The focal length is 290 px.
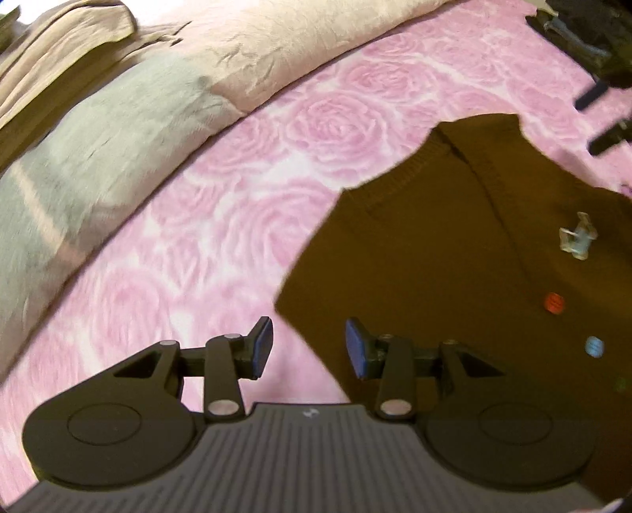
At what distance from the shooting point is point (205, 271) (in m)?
0.27

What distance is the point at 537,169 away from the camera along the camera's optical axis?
0.817 ft

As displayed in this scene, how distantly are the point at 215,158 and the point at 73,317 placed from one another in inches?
10.73

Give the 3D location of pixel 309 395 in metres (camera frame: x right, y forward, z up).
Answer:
(0.000, 0.210, -0.114)

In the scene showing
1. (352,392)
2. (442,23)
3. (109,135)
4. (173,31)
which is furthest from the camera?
(442,23)

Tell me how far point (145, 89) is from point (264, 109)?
0.529 ft

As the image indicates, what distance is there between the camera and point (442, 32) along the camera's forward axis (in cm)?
40.9

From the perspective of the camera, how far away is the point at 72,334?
0.26m

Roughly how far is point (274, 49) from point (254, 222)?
24.8 centimetres

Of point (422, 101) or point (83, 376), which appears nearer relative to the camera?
point (83, 376)

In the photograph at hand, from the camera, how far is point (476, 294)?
0.695 feet

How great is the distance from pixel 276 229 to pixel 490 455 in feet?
0.84

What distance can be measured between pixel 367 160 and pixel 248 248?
154mm

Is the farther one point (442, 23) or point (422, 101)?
point (442, 23)

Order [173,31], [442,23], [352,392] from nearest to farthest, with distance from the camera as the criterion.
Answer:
[352,392] < [173,31] < [442,23]

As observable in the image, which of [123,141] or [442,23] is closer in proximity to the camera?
[123,141]

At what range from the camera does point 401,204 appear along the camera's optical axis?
0.856 feet

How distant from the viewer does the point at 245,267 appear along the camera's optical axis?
265 mm

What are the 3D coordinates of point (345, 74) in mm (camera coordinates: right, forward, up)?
(52, 369, 258)

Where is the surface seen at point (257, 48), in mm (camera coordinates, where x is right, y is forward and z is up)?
(-69, 316, 269)

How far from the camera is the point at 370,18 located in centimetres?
37.2

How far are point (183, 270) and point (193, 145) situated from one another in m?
0.16

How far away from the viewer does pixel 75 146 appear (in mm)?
250
